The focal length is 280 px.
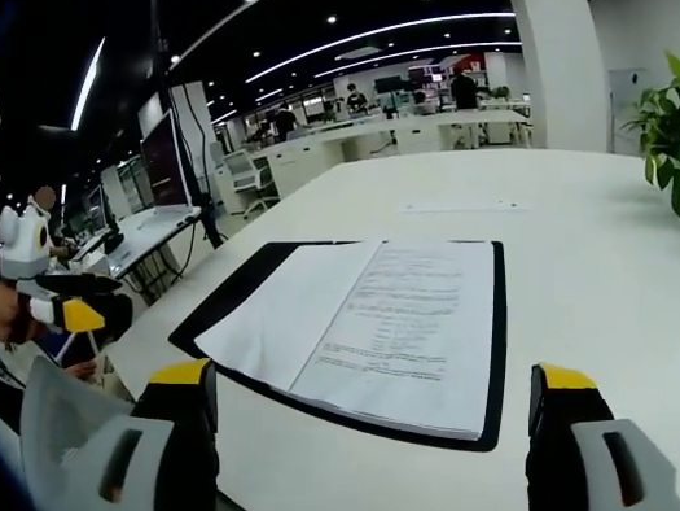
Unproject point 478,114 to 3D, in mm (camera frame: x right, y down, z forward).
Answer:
(1396, -1459, 2290)

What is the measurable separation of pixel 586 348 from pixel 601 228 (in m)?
0.285

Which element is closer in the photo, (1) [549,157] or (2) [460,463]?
(2) [460,463]

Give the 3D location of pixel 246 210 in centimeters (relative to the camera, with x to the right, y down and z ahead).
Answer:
(-122.8, -57.5, 341.5)

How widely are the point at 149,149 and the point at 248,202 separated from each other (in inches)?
115.88

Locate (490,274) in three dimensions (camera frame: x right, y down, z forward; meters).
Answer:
(0.191, 0.025, 0.313)

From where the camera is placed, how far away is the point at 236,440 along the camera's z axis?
0.214 metres

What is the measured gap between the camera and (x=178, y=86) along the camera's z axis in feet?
11.437

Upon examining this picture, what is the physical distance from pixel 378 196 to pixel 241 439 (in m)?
0.619

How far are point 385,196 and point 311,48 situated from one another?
5333mm

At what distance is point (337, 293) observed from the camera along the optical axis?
0.369 meters

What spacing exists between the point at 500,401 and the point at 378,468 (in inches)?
4.56

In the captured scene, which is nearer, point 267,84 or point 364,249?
point 364,249

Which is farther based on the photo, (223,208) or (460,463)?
(223,208)

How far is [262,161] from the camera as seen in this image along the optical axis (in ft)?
10.709

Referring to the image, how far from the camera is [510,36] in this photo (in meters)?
3.807

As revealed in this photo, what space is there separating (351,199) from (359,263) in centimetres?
35.0

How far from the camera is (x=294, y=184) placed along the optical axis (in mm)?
2841

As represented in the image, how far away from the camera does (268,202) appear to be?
11.035 ft

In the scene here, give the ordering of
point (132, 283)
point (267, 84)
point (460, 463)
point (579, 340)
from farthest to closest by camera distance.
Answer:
point (267, 84)
point (132, 283)
point (579, 340)
point (460, 463)

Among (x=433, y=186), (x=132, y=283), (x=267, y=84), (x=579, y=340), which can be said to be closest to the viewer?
(x=579, y=340)

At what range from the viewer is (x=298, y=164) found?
271.1 cm

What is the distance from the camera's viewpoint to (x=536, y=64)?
1545 millimetres
